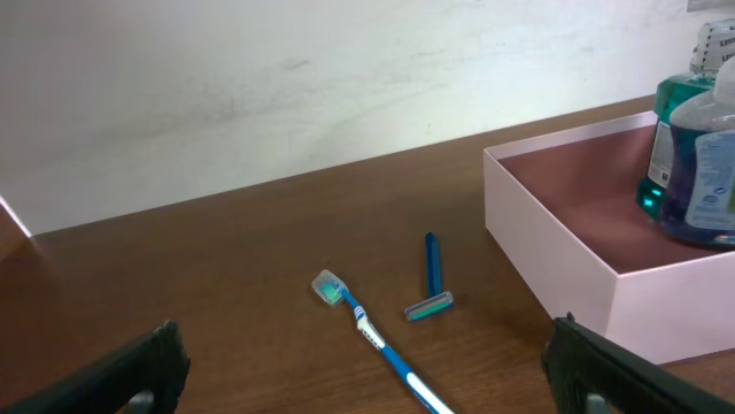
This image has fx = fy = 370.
Q: what sideways move puts the gripper in line with the bottle near [697, 207]? No need to be exact.
A: right 253 mm
Q: Please report the distance between the fingertips and the blue toothbrush near [330, 288]. No need to be exact.
A: ~265 mm
Q: Along the tool's pointing axis, how far past the tip is the bottle near [697, 207]? No need to be exact.
A: ~184 mm
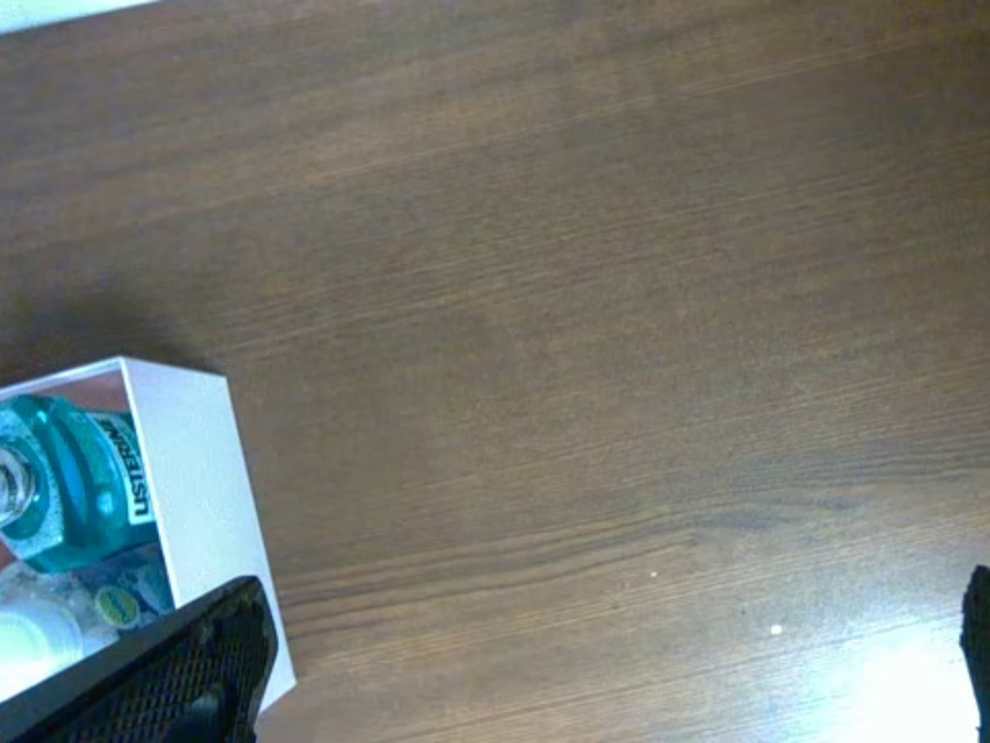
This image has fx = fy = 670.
Q: what sideways move puts the gripper in line with the teal mouthwash bottle near [44, 483]? No need to be exact.
A: left 231 mm
Q: Along the tool's pointing axis, how far past the tip is the teal mouthwash bottle near [44, 483]? No need to be exact.
A: ~159 mm
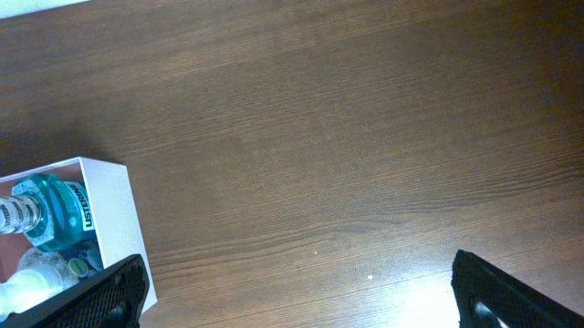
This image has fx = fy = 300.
Q: what sideways move puts the gripper in line with the teal mouthwash bottle near [46, 210]? No need to be exact.
A: left 232 mm
Q: Along the tool's pointing axis, how far past the tip is the teal mouthwash bottle near [46, 210]? No need to be exact.
A: ~160 mm
